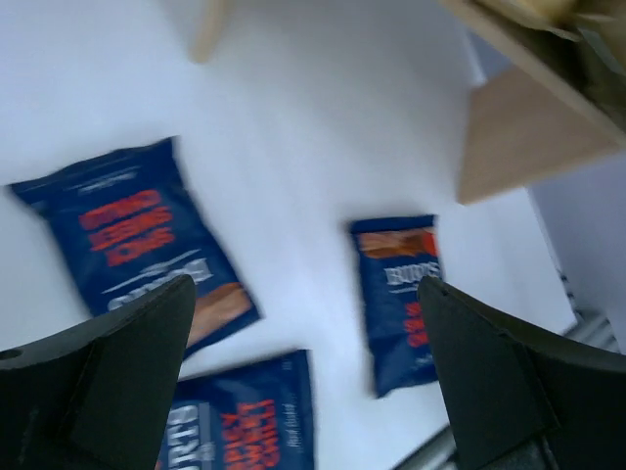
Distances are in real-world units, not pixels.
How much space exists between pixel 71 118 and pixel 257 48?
212 mm

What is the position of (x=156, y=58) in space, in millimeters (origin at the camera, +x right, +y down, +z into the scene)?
(-157, -179, 376)

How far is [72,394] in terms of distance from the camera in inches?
2.91

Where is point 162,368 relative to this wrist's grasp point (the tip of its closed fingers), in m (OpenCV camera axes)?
(-0.045, 0.021, -0.031)

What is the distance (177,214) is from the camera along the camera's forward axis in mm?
326

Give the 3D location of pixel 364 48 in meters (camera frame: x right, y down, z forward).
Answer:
(0.067, -0.256, 0.510)

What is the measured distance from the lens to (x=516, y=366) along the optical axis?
0.268 ft

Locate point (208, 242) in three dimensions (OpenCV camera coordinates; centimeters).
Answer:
(-9.4, 0.3, 33.9)

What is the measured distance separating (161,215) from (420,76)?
0.423 m

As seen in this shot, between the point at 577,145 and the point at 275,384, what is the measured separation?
394mm

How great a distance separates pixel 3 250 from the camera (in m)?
0.291

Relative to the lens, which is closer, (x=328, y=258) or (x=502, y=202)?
(x=328, y=258)

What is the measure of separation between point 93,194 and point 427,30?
529 millimetres

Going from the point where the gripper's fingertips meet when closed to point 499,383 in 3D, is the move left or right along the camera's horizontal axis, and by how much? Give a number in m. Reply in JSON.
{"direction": "right", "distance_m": 0.046}

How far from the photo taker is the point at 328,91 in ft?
1.532

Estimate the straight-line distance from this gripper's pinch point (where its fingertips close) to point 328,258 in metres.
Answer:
0.273

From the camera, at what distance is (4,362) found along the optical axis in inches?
2.69

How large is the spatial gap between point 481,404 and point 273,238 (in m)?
0.312

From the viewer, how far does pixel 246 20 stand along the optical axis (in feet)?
1.423

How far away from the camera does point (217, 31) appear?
0.359 m

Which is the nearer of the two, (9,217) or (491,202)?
(9,217)

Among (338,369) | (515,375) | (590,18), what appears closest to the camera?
(515,375)

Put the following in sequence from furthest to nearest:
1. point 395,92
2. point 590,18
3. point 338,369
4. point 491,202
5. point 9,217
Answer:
point 491,202
point 395,92
point 338,369
point 9,217
point 590,18

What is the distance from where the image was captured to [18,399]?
6.0 centimetres

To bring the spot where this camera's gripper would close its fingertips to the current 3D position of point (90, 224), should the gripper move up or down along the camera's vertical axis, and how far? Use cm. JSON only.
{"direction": "up", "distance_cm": 3.0}

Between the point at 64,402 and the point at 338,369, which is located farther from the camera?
the point at 338,369

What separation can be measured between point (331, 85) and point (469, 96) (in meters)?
0.256
